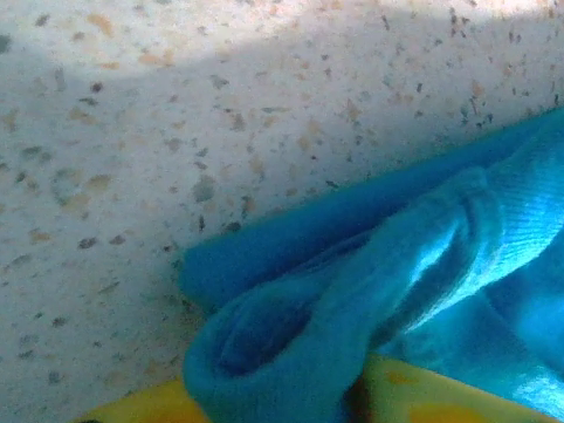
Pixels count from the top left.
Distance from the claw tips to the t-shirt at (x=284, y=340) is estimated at 0.020 metres.
